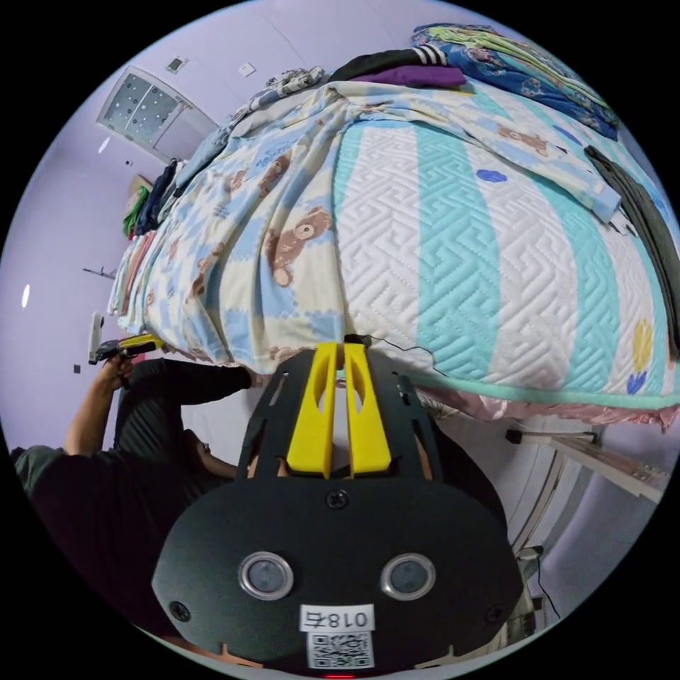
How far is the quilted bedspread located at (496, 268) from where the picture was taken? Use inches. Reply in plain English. From the lens, the quilted bedspread located at (496, 268) is about 4.4 in away.
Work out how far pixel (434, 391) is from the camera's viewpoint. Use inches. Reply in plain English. The camera sees pixel (434, 391) at a depth of 7.4 in.
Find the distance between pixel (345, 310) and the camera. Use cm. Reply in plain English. Measured from the camera, pixel (345, 310) is 16.6 cm away.
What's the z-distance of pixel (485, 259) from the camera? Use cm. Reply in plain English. Measured from the camera, pixel (485, 259) is 11.5 cm away.
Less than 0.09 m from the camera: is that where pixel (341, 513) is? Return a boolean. true
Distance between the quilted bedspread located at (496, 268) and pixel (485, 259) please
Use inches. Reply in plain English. Pixel (485, 259) lies at a distance from the quilted bedspread located at (496, 268) of about 0.4 in.
